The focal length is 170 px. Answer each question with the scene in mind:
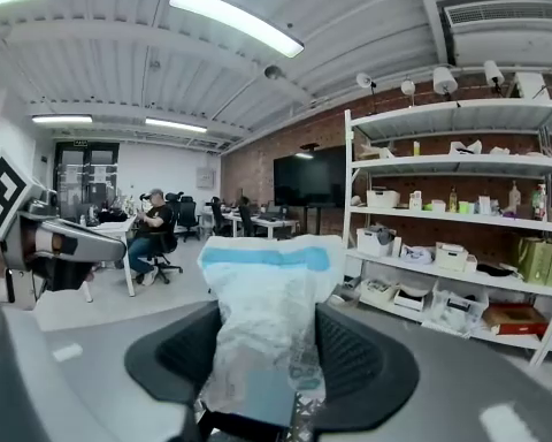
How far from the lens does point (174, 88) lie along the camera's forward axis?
7.003 ft

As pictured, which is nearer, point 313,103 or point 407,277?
point 407,277

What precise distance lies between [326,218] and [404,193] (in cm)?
113.4

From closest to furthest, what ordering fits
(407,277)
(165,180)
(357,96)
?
(407,277)
(357,96)
(165,180)

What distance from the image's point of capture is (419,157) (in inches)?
43.63

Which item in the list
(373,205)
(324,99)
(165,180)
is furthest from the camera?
(165,180)

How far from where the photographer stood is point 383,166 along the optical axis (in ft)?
4.622

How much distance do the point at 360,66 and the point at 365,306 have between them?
2.968 meters

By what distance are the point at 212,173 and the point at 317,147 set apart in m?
3.767

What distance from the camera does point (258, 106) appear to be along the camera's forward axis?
296.5 centimetres

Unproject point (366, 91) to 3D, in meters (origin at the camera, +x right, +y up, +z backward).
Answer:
(1.195, 1.683, -1.805)

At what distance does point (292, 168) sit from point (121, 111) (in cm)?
343.4

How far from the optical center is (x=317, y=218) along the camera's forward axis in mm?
2239

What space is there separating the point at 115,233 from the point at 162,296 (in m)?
0.860

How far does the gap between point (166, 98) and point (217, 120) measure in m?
1.283

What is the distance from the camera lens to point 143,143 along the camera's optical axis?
3869 millimetres

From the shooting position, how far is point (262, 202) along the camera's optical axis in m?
3.741

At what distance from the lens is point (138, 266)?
166.2 centimetres

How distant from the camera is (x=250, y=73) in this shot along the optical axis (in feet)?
5.872

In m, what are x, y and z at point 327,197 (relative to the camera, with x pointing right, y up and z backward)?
(0.609, 0.279, -2.005)

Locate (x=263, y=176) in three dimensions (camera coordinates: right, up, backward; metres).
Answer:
(-0.259, 0.960, -3.664)

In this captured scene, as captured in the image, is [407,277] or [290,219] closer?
[407,277]

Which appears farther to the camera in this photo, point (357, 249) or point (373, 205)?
point (357, 249)
